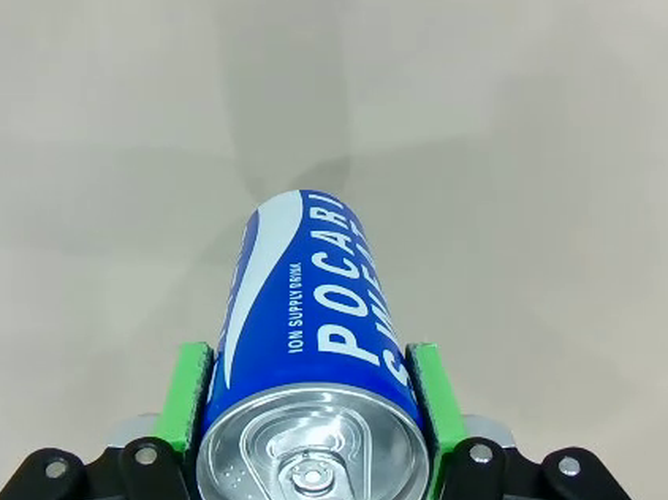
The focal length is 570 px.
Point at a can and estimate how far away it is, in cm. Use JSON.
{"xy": [312, 450], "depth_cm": 11.0}
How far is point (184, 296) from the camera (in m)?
0.270
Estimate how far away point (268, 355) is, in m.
0.117
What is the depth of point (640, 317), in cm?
28.4
